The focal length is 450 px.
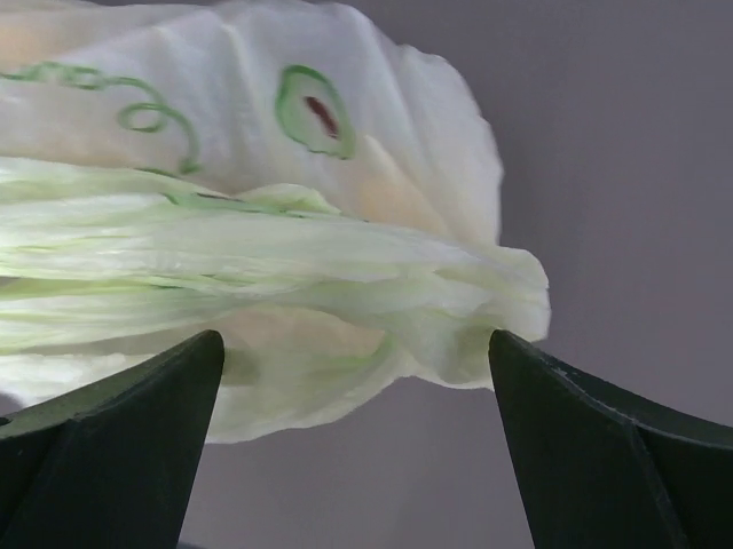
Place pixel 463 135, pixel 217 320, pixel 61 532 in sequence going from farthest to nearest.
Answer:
pixel 463 135
pixel 217 320
pixel 61 532

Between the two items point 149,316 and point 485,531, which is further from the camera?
point 485,531

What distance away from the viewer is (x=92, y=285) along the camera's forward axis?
14.3cm

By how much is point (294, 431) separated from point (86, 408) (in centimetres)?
22.2

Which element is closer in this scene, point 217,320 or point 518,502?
point 217,320

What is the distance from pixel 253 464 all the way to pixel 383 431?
0.087 m

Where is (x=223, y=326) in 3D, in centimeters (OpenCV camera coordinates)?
(-4.8, 1.6, 15.3)

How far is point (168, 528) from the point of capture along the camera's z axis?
4.26 inches

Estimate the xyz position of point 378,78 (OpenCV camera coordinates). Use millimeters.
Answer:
(6, -97, 216)

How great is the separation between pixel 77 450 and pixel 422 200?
0.581 ft

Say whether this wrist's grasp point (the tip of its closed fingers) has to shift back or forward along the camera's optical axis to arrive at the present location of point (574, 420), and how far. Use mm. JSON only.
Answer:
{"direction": "back", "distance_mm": 58}

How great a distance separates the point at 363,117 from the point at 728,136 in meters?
0.243

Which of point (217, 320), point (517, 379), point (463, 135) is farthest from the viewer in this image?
point (463, 135)

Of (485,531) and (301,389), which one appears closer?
(301,389)

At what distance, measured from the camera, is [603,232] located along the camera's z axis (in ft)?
0.934

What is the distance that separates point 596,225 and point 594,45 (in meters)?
0.113

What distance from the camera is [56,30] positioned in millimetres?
167

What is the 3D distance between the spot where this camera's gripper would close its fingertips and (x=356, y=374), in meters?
0.014

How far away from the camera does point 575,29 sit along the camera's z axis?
10.95 inches

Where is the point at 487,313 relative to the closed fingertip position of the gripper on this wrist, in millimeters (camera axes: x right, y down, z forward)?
(45, -8, 5)

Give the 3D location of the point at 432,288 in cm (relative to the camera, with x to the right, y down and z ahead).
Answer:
(2.2, 0.3, 14.7)

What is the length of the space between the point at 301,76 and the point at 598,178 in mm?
197

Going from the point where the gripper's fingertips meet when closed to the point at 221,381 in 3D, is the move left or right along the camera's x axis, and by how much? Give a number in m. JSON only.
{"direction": "left", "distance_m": 0.046}

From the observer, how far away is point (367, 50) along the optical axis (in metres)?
0.215

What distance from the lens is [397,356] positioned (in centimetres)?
15.4

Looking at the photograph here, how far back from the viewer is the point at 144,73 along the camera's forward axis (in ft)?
0.554

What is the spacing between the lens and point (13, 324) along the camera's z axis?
0.140 meters
